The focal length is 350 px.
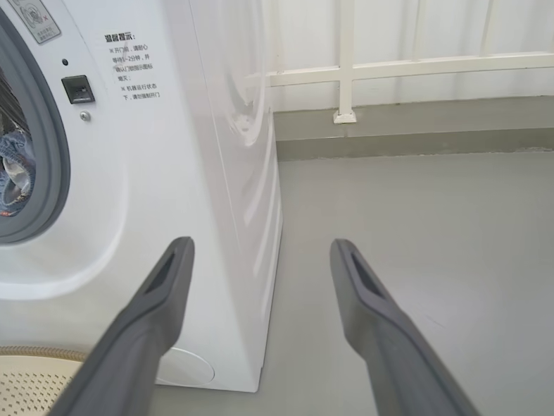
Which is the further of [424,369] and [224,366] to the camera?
[224,366]

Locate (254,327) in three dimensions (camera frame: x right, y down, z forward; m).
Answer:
(-0.032, 0.167, 0.475)

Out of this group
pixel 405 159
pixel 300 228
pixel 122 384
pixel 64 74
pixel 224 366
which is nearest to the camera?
pixel 122 384

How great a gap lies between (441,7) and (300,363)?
41.99 inches

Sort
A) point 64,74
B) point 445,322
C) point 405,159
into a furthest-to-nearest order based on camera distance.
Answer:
1. point 405,159
2. point 445,322
3. point 64,74

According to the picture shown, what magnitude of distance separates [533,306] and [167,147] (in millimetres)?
679

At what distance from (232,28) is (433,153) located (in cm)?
89.8

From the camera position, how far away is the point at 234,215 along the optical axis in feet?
1.250

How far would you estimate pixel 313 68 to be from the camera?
44.88 inches

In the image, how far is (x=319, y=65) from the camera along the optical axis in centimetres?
116.4

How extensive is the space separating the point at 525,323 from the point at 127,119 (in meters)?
0.683

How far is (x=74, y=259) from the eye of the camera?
0.393 metres

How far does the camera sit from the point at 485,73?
1.187 m

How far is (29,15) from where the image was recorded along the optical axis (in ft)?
0.816

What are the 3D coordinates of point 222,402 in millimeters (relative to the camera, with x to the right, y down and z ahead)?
(-85, 300, 514)

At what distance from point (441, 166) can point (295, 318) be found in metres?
0.693

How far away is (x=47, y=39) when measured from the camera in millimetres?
257

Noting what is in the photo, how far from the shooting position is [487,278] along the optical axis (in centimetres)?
68.5

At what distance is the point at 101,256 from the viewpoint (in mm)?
375

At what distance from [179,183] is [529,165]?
1077 mm

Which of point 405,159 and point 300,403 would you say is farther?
point 405,159

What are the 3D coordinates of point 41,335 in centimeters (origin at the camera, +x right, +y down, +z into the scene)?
(-34.3, 18.6, 46.8)

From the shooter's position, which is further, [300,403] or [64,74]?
[300,403]
